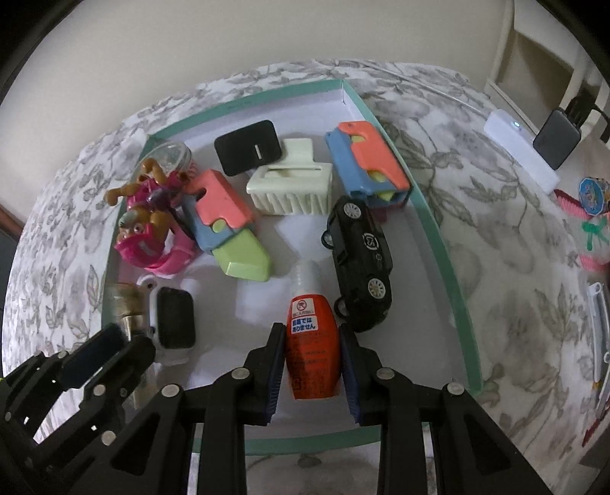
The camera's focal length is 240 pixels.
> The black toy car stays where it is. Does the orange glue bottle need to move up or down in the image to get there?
up
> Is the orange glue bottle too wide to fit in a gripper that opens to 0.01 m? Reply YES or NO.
YES
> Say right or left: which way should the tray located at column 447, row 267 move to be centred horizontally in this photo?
left
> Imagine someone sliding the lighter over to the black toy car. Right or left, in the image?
right
